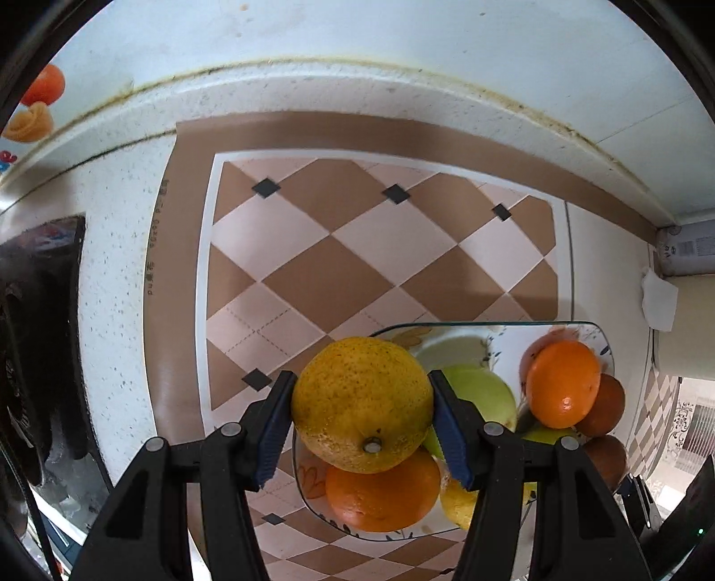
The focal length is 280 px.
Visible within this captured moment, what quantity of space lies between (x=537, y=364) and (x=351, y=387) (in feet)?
0.45

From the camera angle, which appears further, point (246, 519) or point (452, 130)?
point (452, 130)

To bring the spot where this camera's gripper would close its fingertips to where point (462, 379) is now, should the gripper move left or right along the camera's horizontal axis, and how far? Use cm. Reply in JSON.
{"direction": "right", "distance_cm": 5.0}

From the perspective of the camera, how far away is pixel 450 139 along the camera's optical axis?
169 millimetres

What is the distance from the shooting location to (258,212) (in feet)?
0.51

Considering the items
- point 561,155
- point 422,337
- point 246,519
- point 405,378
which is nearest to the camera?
point 246,519

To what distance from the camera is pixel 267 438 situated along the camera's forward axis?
7.6cm

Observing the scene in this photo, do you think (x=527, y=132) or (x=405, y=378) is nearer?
(x=405, y=378)

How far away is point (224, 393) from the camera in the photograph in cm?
15.2

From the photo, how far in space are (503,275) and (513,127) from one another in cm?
11.5

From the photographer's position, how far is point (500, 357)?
0.542 feet

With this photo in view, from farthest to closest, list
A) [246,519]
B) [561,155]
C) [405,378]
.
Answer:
[561,155], [405,378], [246,519]

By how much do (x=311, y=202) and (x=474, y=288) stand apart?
120 millimetres

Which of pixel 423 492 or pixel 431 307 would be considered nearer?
pixel 423 492

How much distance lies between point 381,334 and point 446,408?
0.185 feet

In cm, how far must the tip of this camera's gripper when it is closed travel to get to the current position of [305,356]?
4.3

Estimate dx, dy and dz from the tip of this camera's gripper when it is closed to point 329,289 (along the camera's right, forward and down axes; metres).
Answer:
(-0.018, 0.030, -0.043)

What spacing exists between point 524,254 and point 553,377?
0.10 metres

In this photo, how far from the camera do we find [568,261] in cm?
18.7

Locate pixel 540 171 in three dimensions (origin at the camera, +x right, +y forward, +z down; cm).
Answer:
(16.0, 18.2, -11.6)

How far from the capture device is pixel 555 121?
0.14m

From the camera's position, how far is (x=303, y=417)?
0.307 feet

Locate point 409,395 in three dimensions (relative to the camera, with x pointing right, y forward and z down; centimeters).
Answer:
(1.7, 9.1, 3.2)

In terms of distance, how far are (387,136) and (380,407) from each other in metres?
0.17

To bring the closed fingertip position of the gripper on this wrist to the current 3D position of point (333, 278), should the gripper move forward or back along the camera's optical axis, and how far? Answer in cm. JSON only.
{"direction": "forward", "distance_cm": 3.0}

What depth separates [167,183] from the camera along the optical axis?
144 mm

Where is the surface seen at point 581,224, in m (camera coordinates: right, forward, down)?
(0.213, 0.190, -0.076)
